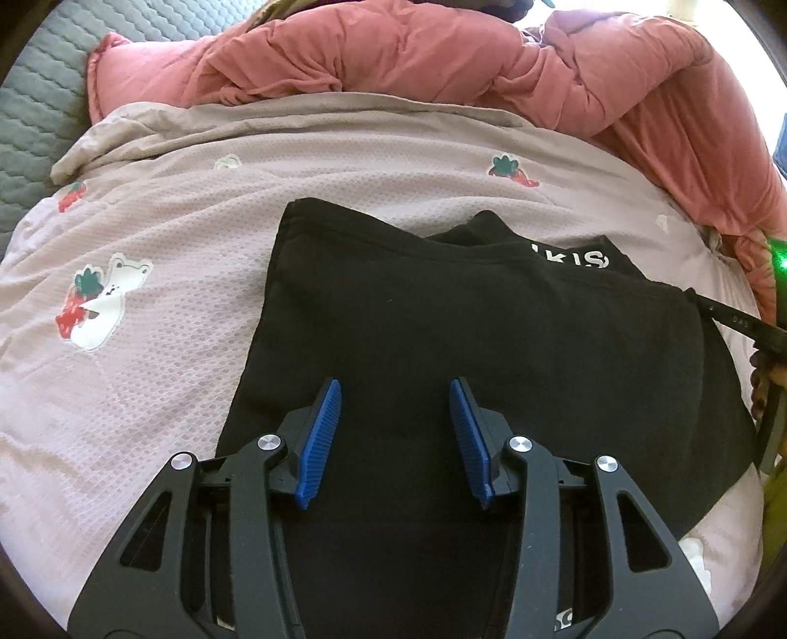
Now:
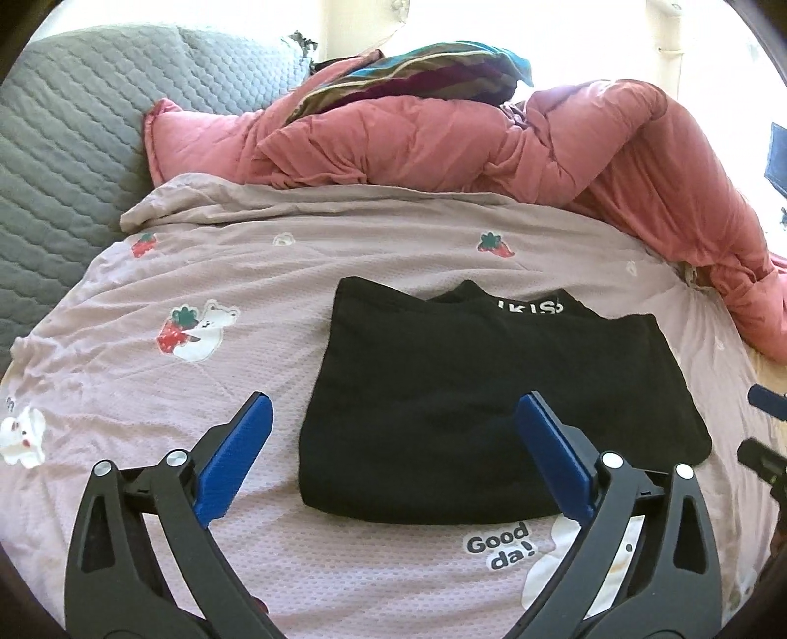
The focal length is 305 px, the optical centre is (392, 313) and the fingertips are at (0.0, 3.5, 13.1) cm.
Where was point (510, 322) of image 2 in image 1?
[557, 278]
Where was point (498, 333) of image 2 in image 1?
[542, 296]
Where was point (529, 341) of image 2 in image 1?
[585, 309]
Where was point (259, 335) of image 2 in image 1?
[168, 302]
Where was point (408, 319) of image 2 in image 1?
[395, 271]
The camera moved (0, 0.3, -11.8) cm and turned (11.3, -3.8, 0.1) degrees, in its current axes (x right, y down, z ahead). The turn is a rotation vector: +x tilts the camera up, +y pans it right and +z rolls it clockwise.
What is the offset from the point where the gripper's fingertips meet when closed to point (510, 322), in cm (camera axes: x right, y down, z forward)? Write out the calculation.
In image 1: (557, 278)
Lens distortion: large, but it mostly cancels out here
Corrected for the turn = (557, 278) rotated by (-11.3, 3.8, -0.1) degrees = (584, 338)
Parallax in x = 584 - 510 = 74 px
Pixels from centre = 584 - 392 = 192 px
Depth = (focal length · move right - pixels from centre · move ahead) / parallax = (305 · 0 - 192 · (-11.8)) / 74 = (0 - (-2265.6)) / 74 = 2265.6 / 74 = 30.6 cm
Right of the camera ≈ 12.6 cm
Down from the camera ≈ 0.9 cm
From the fingertips = (right, down, depth) - fingertips = (12.6, 0.9, 30.6) - (0.0, 3.5, 13.1) = (12.6, -2.6, 17.5) cm
Would the fingertips close on that exact spot? no
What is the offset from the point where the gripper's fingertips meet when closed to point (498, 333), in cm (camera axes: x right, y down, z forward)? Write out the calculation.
In image 1: (542, 296)
Lens distortion: small
Corrected for the turn = (542, 296) rotated by (-11.3, 3.8, -0.1) degrees = (570, 357)
Parallax in x = 570 - 498 = 72 px
Pixels from centre = 570 - 392 = 178 px
Depth = (focal length · move right - pixels from centre · move ahead) / parallax = (305 · 0 - 178 · (-11.8)) / 72 = (0 - (-2100.4)) / 72 = 2100.4 / 72 = 29.2 cm
Right of the camera ≈ 10.6 cm
Down from the camera ≈ 2.0 cm
From the fingertips = (right, down, depth) - fingertips = (10.6, 2.0, 29.2) - (0.0, 3.5, 13.1) = (10.6, -1.5, 16.1) cm
Would the fingertips close on that exact spot? no
